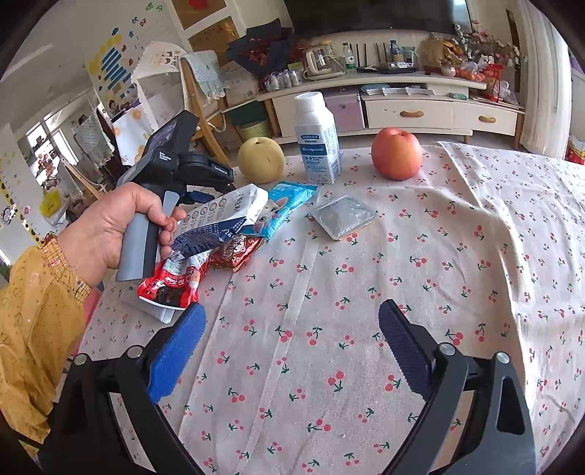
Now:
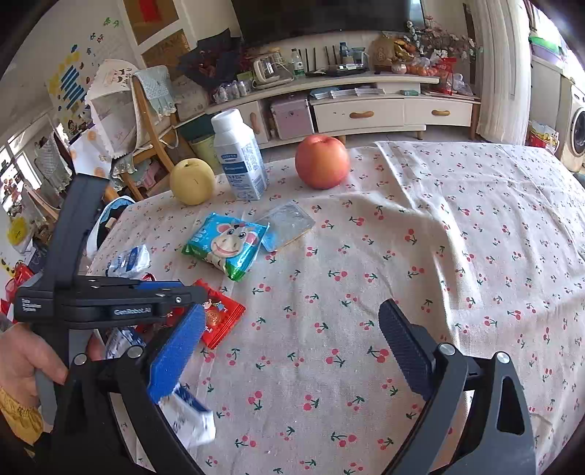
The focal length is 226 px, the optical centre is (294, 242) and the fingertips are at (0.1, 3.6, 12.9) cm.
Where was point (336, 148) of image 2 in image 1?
[413, 141]
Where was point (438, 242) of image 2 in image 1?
[502, 240]
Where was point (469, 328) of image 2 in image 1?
[528, 318]
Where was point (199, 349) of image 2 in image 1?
[274, 327]
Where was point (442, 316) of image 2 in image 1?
[507, 305]
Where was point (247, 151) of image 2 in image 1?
[328, 134]
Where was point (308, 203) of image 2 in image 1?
[385, 191]
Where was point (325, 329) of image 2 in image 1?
[408, 310]
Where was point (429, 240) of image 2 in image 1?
[495, 238]
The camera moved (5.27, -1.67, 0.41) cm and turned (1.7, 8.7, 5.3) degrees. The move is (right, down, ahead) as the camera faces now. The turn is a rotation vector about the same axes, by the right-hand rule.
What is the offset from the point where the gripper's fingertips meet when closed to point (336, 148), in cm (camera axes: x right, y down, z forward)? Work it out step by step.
Same point in image 1: (413, 141)
Lens distortion: too large to triangulate
Depth by eye ≈ 27.2 cm
Right of the camera ≈ 5.5 cm
Down from the camera ≈ -12.2 cm
Offset = (right, down, depth) - fingertips = (5.5, -12.2, 27.2) - (0.1, 3.6, 12.9) = (5.4, -15.8, 14.3) cm
Between the fingers? no
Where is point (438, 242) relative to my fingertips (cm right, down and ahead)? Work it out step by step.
Same point in image 1: (502, 240)
Lens distortion: too large to triangulate
Depth by eye ≈ 19.5 cm
Right of the camera ≈ 14.6 cm
Down from the camera ≈ 0.0 cm
Offset = (right, down, depth) - fingertips = (14.6, 0.0, 19.5) - (0.1, 3.6, 12.9) = (14.5, -3.6, 6.6) cm
Between the fingers? no
